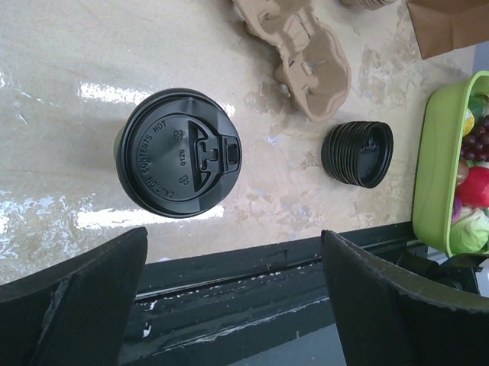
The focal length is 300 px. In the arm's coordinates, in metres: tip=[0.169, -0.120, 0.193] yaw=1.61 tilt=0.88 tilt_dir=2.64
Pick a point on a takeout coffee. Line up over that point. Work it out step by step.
Takeout coffee: pixel (179, 153)
Going straight down, the gripper lands at: (184, 210)
Gap right in the image ≈ -0.001 m
Gap up in the image ≈ 0.039 m
Image right, in the arm's axes = (cos(yaw), sin(yaw)) = (cos(1.61), sin(1.61)) = (-0.039, 0.999)
Image up, in the arm's axes = (-sin(yaw), cos(yaw)) = (-0.999, -0.039)
Move = gap right * image right + gap up * image up = -0.001 * (-0.039, 0.999) + 0.039 * (-0.999, -0.039) = (-0.039, -0.003) m
Target = tip + move = (0.169, -0.120) + (-0.039, -0.003) = (0.130, -0.123) m
Length of the move = sqrt((-0.039)^2 + (-0.003)^2) = 0.039 m
Lined up to begin with (within 0.02 m)? 0.039 >= 0.02, so no
